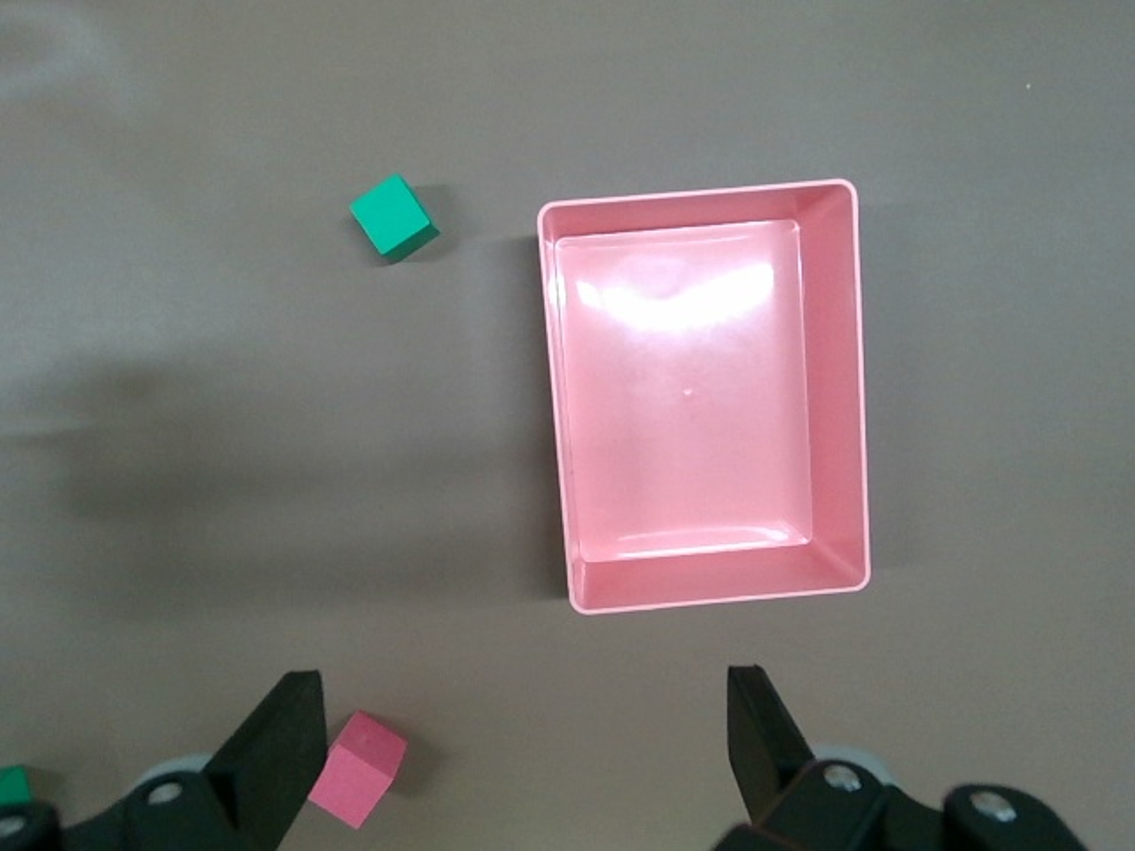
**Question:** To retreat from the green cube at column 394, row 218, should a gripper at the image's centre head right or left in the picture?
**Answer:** right

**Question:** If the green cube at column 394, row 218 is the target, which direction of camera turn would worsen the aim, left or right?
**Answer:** right

